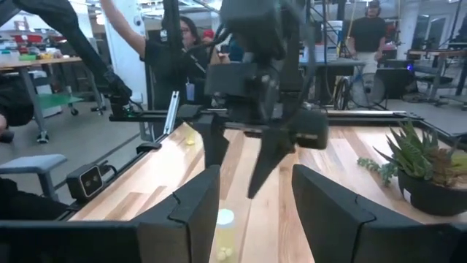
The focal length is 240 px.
- Determine the lateral and vertical displacement of the end effector required to align it with the pill bottle at (226, 216) in the tool frame. A rough figure will do. Write numbers in words.
- left two centimetres, down fourteen centimetres
- Teleop check — nudging the hand 9 centimetres forward, would it still be short of the pill bottle at (226, 216)?
- yep
- From the wrist camera view, is the potted plant at (428, 167) on the gripper's left side?
- nope
- What's the approach distance from the fingertips to the potted plant at (428, 167)? A rough figure will do. Write numbers in words.
- nineteen centimetres
